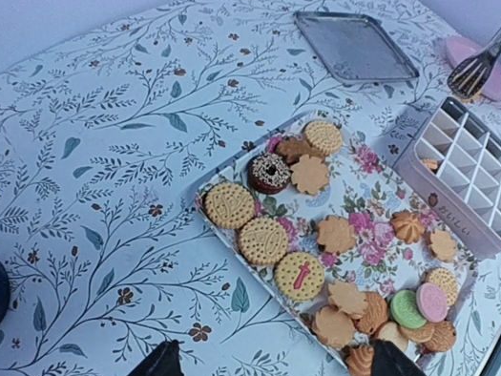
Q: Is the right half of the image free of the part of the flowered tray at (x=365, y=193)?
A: no
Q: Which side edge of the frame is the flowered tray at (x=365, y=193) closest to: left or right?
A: right
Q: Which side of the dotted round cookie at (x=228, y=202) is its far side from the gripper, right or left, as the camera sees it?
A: left
